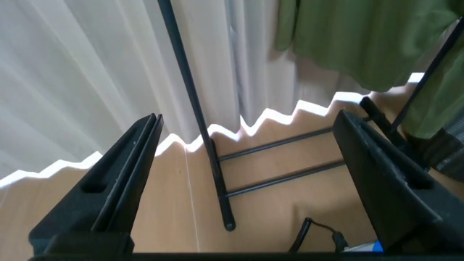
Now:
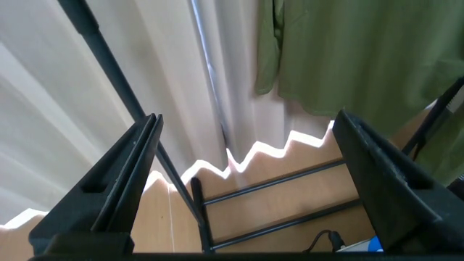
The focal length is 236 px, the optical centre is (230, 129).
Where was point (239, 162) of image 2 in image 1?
[250, 126]
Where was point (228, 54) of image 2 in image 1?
[249, 14]
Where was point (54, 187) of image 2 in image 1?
[87, 138]
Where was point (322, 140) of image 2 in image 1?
[327, 108]
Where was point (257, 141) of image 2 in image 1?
[267, 108]
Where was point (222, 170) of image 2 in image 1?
[235, 132]
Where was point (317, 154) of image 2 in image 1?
[323, 119]
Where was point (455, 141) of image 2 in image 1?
[442, 86]
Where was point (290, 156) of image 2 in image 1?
[297, 122]
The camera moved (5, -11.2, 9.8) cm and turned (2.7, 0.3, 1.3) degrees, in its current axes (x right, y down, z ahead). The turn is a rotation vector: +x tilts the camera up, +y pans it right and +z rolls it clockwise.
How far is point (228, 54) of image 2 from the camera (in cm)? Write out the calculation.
Match in image 1: (249, 14)
Lens distortion: small
With the camera's turn undone = (249, 14) rotated by (-2.7, -0.3, -1.3) degrees = (245, 27)
Parallax in y = 27 - 54 = -27 px
Pixels from centre = 27 - 129 = -102 px
Depth = (focal length · move down - pixels from centre · move ahead) / parallax = (236 · (-11.2) - (-102) · 9.8) / (-27) = (-2643.2 - (-999.6)) / (-27) = -1643.6 / (-27) = 60.9 cm
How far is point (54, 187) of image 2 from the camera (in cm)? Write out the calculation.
Match in image 1: (87, 138)
Lens distortion: small
With the camera's turn undone = (87, 138) rotated by (-2.7, -0.3, -1.3) degrees = (85, 152)
Parallax in y = 152 - 187 = -35 px
Pixels from centre = 152 - 129 = 23 px
Depth = (focal length · move down - pixels from centre · move ahead) / parallax = (236 · (-11.2) - 23 · 9.8) / (-35) = (-2643.2 - 225.4) / (-35) = -2868.6 / (-35) = 82.0 cm
